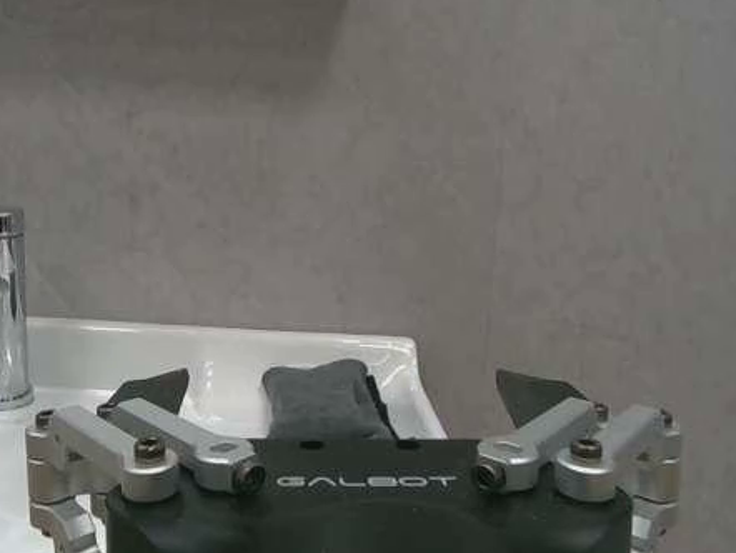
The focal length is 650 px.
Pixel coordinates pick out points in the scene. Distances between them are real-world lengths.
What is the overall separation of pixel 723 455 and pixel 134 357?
654 mm

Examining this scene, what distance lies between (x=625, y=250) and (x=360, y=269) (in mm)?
284

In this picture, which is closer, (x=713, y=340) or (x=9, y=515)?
(x=9, y=515)

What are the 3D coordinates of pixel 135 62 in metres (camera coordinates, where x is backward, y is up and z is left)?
(-0.624, 0.218, 0.236)

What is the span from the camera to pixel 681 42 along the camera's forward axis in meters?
0.67

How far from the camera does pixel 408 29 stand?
64.8 centimetres

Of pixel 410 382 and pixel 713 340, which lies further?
pixel 713 340

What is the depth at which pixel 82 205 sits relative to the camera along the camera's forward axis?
64.4 centimetres

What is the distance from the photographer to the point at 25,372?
1.977 feet

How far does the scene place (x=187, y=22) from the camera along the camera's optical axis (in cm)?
62.3

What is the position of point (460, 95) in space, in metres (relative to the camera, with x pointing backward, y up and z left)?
(-0.666, 0.187, -0.094)

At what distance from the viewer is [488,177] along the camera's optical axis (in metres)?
0.69

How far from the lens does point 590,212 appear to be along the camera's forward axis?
70.1cm

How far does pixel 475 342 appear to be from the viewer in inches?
28.31

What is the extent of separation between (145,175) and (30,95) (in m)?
0.14

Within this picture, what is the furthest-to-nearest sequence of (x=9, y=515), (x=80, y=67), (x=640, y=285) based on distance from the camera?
1. (x=640, y=285)
2. (x=80, y=67)
3. (x=9, y=515)

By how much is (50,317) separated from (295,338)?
10.29 inches

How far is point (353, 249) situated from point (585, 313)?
0.26 metres

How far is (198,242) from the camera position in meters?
0.67

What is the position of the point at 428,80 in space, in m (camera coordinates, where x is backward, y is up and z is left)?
(-0.660, 0.202, -0.061)

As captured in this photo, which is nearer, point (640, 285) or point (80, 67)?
point (80, 67)

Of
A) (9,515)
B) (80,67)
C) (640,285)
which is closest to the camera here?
(9,515)

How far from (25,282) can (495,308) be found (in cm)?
50.1
